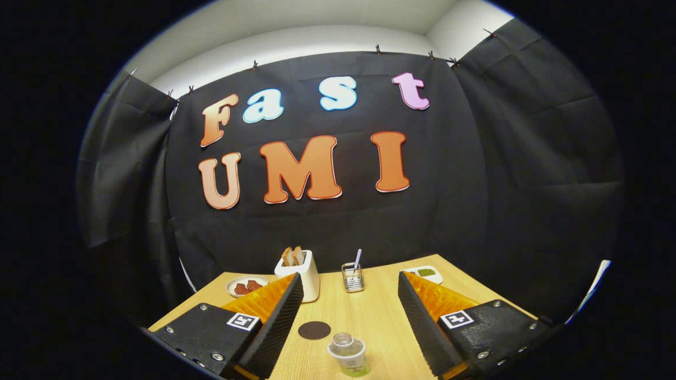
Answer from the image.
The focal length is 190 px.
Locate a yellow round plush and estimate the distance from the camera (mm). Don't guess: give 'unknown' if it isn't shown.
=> unknown
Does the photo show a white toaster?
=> Yes
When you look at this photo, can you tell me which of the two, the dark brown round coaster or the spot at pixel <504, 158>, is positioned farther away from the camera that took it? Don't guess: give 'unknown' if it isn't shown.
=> The spot at pixel <504, 158>
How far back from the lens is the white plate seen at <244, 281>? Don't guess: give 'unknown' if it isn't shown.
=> 671 mm
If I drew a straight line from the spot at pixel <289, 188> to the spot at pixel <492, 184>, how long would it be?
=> 1007 mm
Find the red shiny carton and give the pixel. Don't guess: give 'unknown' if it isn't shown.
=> unknown
